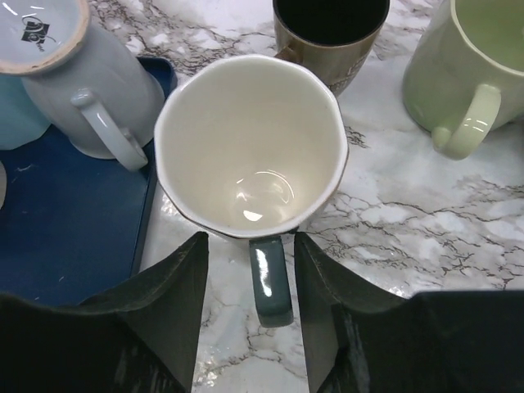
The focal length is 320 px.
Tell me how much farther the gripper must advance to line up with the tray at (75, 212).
Roughly 7.2cm.
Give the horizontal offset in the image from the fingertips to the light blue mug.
Left by 18.1cm.
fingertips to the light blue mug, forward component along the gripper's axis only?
Roughly 12.4cm.
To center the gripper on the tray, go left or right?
Left.
